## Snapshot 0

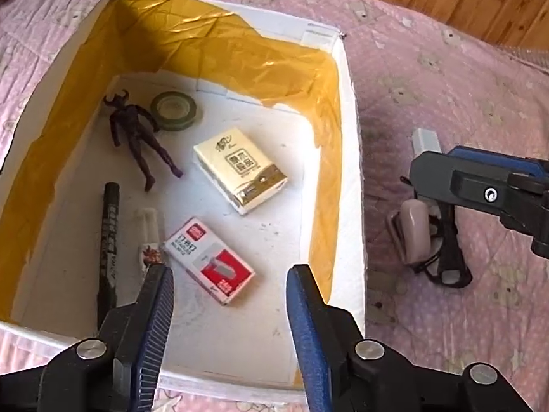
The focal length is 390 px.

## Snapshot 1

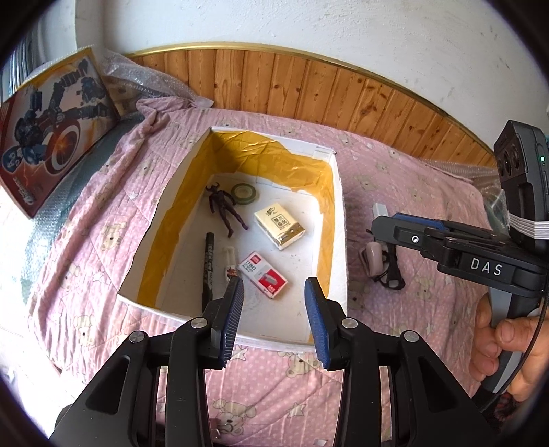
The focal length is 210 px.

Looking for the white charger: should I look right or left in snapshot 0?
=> Right.
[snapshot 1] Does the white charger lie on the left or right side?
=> Right.
